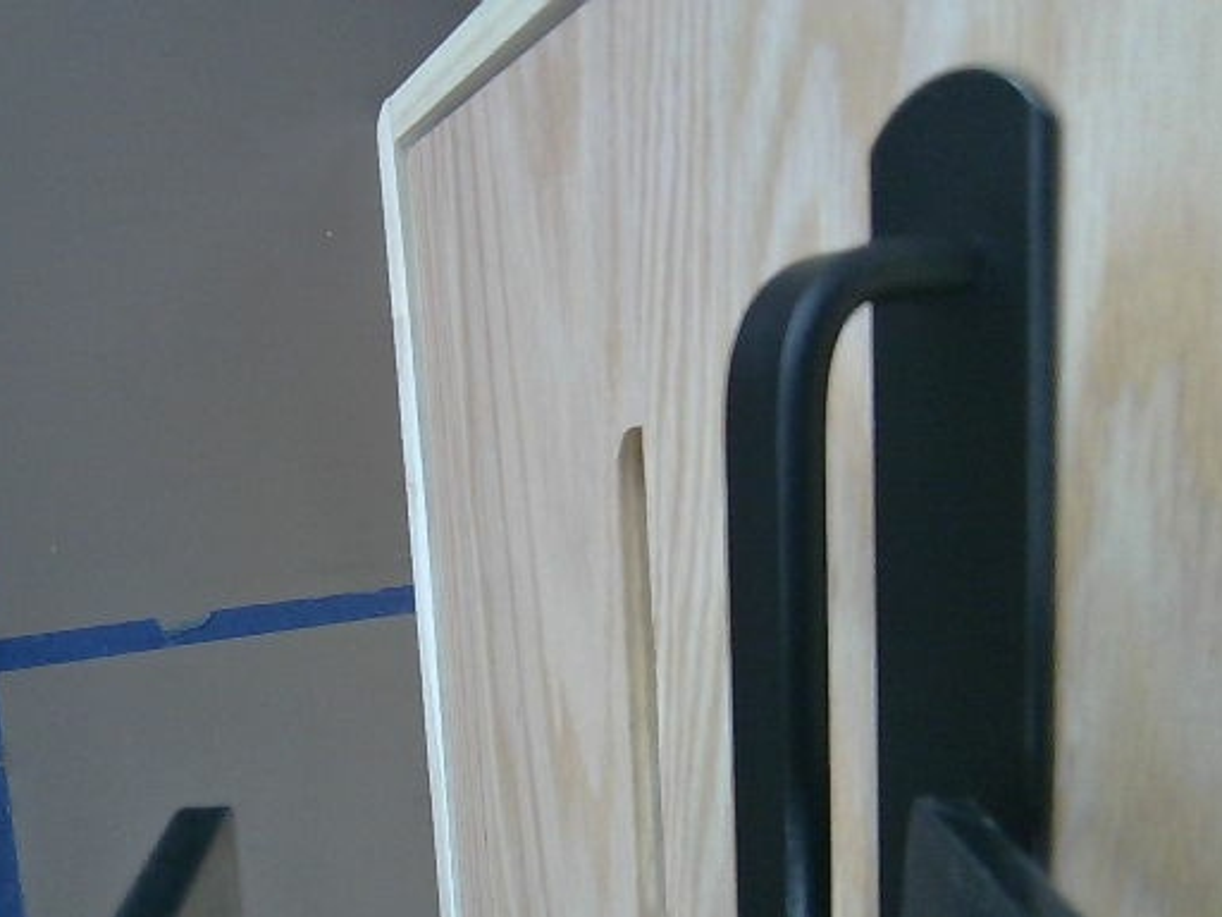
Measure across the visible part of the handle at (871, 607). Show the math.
True span ~ 4.1 cm
Edges: (730, 607), (1047, 608)
Apparent span = sqrt((1047 - 730)**2 + (608 - 607)**2) = 317 px
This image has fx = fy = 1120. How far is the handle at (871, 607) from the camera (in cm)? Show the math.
Depth = focal length * true span / apparent span = 1120 * 4.1 / 317 = 14.5 cm
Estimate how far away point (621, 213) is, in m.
0.232
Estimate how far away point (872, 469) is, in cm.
17.3
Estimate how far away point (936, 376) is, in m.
0.159
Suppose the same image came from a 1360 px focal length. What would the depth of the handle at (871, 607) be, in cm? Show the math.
Depth = focal length * true span / apparent span = 1360 * 4.1 / 317 = 17.6 cm
